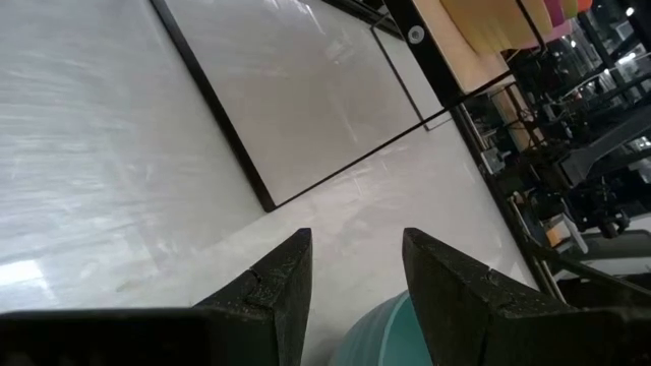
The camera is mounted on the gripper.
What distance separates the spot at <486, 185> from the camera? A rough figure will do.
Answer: 700 millimeters.
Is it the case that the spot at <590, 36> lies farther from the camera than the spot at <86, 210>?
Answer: Yes.
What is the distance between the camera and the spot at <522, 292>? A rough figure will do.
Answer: 64 millimeters.
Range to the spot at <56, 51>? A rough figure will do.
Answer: 167 millimeters.
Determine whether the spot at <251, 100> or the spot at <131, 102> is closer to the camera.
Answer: The spot at <131, 102>.
